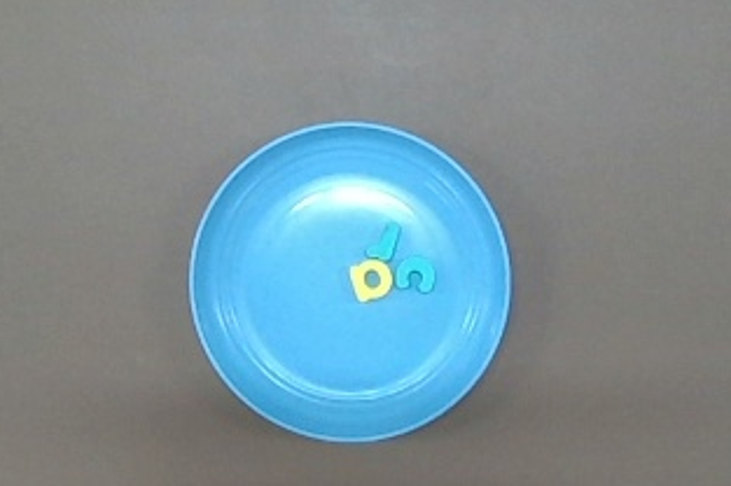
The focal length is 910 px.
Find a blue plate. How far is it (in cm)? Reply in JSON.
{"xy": [351, 253], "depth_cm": 57.0}
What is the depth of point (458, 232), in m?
0.562
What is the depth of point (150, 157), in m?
0.573
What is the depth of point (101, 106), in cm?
57.0
